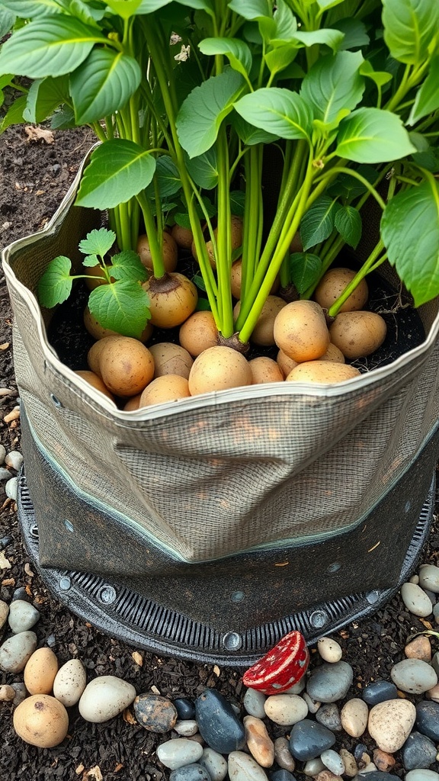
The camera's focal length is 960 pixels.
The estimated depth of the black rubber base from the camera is 91.5 cm.
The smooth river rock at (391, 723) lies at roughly 88.1 cm from the camera.
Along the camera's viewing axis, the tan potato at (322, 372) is 77.8 cm out.
